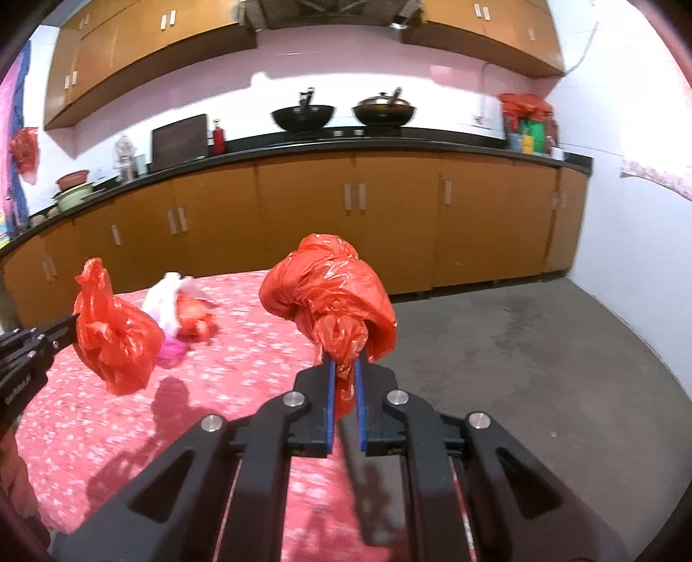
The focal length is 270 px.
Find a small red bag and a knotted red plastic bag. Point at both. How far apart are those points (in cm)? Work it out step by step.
Small red bag: at (195, 317), depth: about 33.6 cm
Knotted red plastic bag: at (331, 294), depth: about 12.3 cm
Gap in the image plane: about 21.2 cm
Depth gap = 33.6 - 12.3 = 21.3 cm
Straight-line distance = sqrt(gap in the image plane^2 + depth gap^2) = sqrt(21.2^2 + 21.3^2) = 30.1 cm
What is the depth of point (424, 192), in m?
1.064
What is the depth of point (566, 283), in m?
1.364
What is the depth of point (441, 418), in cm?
7.2
